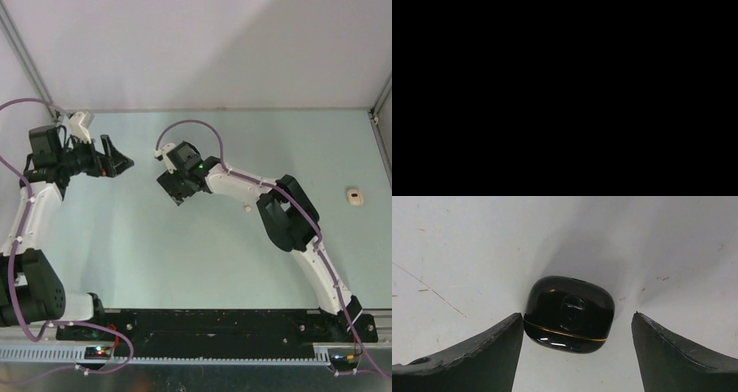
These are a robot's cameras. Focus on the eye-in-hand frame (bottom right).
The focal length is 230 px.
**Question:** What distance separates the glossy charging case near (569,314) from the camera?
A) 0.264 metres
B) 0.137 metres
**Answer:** B)

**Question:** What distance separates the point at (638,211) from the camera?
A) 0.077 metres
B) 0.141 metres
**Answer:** B)

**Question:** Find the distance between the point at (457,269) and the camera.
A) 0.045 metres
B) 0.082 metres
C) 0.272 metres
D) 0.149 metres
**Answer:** D)

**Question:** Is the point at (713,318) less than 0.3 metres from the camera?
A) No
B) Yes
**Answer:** B)

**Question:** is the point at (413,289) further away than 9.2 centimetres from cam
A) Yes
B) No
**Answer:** A)

